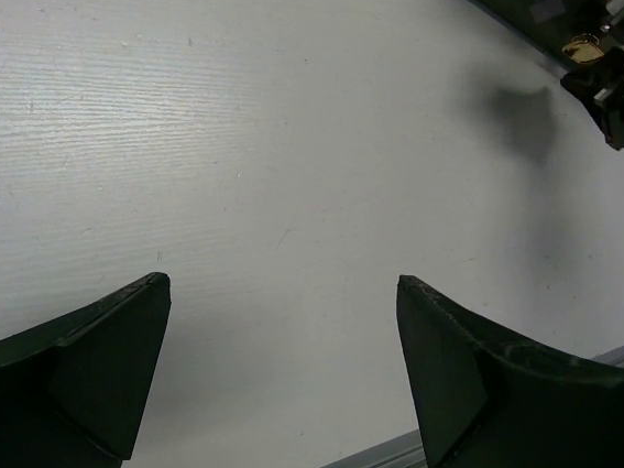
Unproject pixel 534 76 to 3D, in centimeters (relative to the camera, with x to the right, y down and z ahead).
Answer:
(23.7, -16.8, 46.7)

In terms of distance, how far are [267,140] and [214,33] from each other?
0.277 feet

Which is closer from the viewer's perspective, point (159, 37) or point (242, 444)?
point (159, 37)

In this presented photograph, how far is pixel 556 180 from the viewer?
0.49m

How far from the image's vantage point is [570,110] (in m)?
0.50

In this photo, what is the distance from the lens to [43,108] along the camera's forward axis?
26.0 cm

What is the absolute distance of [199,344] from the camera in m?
0.32

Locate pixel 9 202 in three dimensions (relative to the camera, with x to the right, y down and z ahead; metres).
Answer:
(-0.185, -0.020, 0.255)

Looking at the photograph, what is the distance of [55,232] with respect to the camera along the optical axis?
0.27 m

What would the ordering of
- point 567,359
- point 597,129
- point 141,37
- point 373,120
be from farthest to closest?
point 597,129
point 373,120
point 141,37
point 567,359

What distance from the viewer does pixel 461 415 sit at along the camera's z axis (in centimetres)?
9.0

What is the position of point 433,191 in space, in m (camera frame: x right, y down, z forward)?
(0.113, -0.040, 0.410)

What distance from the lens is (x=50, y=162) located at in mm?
264

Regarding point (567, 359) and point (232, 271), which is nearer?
point (567, 359)

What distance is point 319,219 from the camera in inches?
14.01

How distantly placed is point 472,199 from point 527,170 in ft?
0.29

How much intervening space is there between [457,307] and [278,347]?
256 mm

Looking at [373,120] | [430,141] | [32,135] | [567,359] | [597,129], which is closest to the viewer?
[567,359]

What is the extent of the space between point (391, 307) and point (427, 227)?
83mm

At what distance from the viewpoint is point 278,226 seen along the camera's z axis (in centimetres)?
34.0

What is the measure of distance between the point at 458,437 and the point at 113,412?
0.267 ft

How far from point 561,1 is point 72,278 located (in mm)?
469

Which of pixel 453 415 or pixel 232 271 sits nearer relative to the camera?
pixel 453 415
